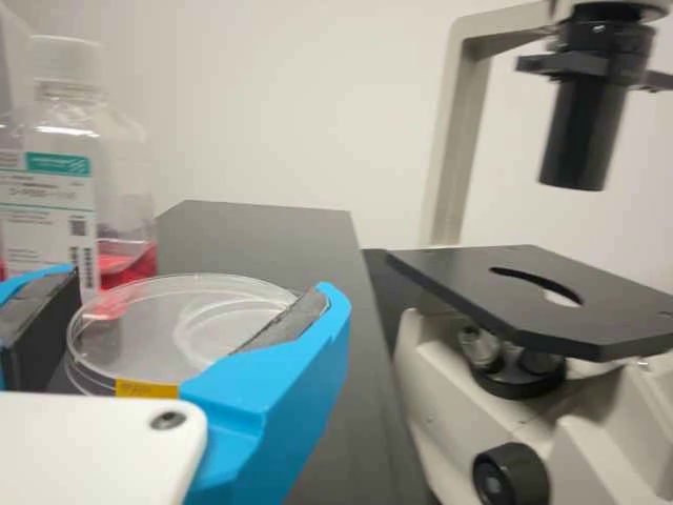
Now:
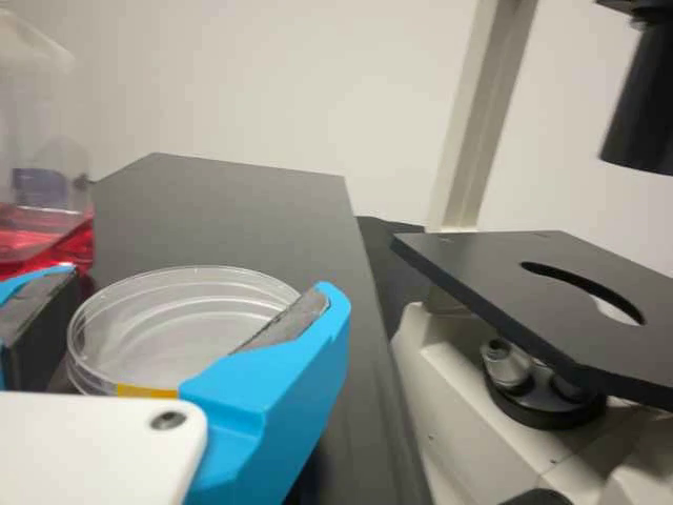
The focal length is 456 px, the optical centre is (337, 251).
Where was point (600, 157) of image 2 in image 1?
[540, 180]
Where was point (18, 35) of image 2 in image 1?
[111, 118]
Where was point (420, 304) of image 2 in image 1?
[413, 309]
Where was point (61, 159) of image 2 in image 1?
[137, 202]
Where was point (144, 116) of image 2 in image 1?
[169, 167]
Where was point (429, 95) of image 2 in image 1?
[424, 134]
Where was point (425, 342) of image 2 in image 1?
[419, 341]
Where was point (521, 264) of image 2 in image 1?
[490, 269]
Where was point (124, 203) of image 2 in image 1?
[167, 238]
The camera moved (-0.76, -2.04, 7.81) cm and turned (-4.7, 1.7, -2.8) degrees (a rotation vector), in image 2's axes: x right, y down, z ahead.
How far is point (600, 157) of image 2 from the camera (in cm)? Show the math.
Same point in image 1: (540, 180)
Lens distortion: small
Corrected for the turn = (540, 180) rotated by (4.7, -1.7, 2.8) degrees = (531, 152)
Disparity in x = 531 - 600 = -69 px
Pixels from centre = 531 - 337 = 194 px
Depth = (focal length * move right - pixels from centre * move ahead) / disparity = (456 * (-0.76) - 194 * 7.81) / (-69) = (-346.56 - 1515.14) / (-69) = -1861.7 / (-69) = 27.0 cm
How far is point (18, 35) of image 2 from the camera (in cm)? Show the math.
Same point in image 1: (111, 118)
Lens distortion: small
Corrected for the turn = (111, 118) rotated by (4.7, -1.7, 2.8) degrees = (95, 62)
Disparity in x = 95 - 18 = 77 px
Pixels from centre = 95 - 337 = -242 px
Depth = (focal length * move right - pixels from centre * move ahead) / disparity = (456 * (-0.76) - (-242) * 7.81) / 77 = (-346.56 - (-1890.02)) / 77 = 1543.46 / 77 = 20.0 cm
